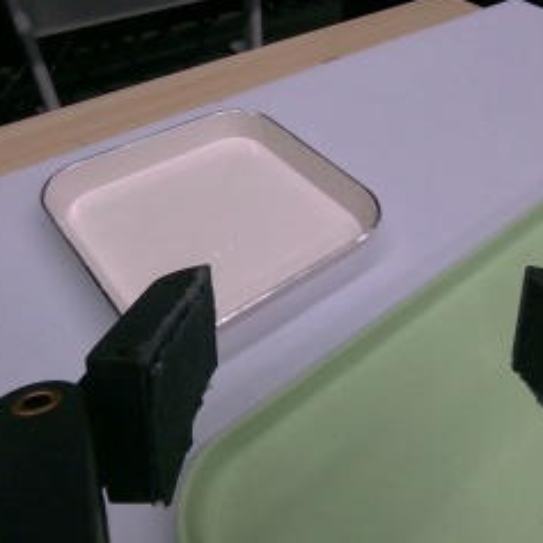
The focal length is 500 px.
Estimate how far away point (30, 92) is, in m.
1.496
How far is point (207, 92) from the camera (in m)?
0.432
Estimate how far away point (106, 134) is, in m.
0.384
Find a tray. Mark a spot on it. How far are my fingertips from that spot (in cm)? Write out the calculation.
Where the fingertips would meet: at (365, 301), depth ≈ 11.4 cm
Tray: at (216, 193), depth ≈ 31.3 cm
Forward = object depth - fingertip depth = 31.3 - 11.4 = 19.9 cm
Right of the fingertips ≈ -7.7 cm
Down from the fingertips ≈ -5.5 cm
Total distance = √(forward² + right² + down²) = √(19.9² + (-7.7)² + (-5.5)²) = 22.0 cm
